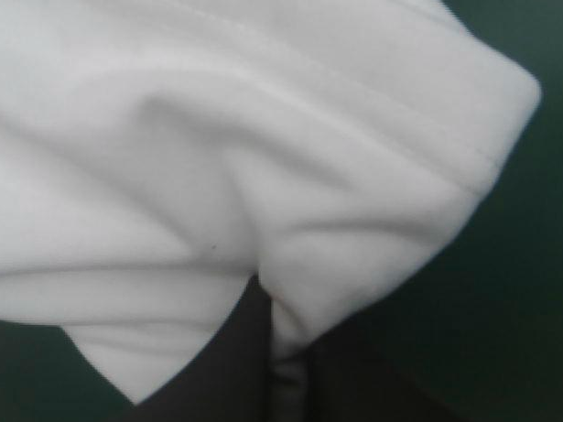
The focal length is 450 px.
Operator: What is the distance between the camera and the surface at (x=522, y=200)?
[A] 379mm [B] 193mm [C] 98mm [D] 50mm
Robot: C
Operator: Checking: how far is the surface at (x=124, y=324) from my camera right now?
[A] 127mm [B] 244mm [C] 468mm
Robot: A
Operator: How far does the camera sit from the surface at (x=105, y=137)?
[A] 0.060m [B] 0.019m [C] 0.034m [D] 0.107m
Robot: D
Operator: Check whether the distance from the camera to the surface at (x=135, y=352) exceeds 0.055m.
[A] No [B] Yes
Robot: B
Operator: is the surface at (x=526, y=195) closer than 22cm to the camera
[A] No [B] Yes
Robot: B
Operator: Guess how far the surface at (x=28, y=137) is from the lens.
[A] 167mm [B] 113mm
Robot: B
